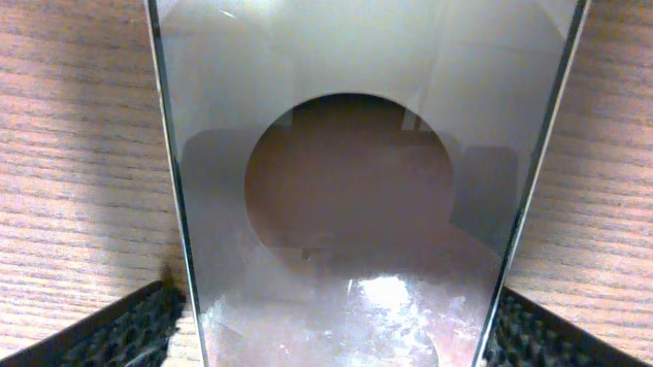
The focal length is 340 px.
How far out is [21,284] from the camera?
0.096 metres

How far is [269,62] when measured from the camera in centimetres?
6.5

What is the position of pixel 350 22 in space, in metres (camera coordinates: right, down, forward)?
(0.004, -0.030, 0.062)

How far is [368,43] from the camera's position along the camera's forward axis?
6.4 centimetres

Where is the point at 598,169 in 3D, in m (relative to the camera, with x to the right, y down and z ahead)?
(0.066, -0.003, 0.079)

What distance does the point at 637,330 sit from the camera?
0.098 m

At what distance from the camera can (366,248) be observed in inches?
3.14

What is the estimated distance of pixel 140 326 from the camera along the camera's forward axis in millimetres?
80

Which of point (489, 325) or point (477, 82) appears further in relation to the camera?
point (489, 325)

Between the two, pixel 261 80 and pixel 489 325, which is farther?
pixel 489 325

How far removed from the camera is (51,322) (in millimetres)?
101

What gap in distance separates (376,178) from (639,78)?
2.39 inches

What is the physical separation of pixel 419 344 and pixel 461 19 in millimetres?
79

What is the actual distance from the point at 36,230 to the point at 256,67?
0.076 meters

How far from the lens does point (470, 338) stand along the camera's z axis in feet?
0.295

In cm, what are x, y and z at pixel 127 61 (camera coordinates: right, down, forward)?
(-4.3, -2.6, 7.2)

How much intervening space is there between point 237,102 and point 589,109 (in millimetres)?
77

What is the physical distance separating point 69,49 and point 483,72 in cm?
8.6

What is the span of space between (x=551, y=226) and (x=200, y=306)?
3.69 inches

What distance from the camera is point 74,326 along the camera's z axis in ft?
0.217
